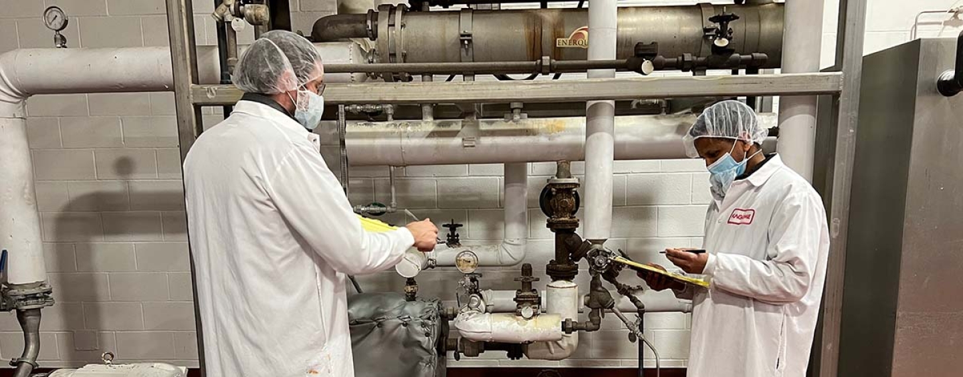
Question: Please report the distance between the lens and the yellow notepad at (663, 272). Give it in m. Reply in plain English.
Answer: Seen from the camera, the yellow notepad at (663, 272) lies at a depth of 1.595 m.

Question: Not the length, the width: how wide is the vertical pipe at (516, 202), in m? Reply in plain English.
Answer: In reality, the vertical pipe at (516, 202) is 0.083 m wide.

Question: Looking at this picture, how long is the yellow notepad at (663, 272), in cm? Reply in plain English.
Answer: In the real world, the longest dimension of the yellow notepad at (663, 272) is about 27.2 cm.

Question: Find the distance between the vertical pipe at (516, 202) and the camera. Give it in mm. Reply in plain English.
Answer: The vertical pipe at (516, 202) sits 2146 mm from the camera.

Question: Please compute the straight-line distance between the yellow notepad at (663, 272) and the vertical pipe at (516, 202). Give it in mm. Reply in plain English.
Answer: Taking depth into account, the yellow notepad at (663, 272) and the vertical pipe at (516, 202) are 691 mm apart.

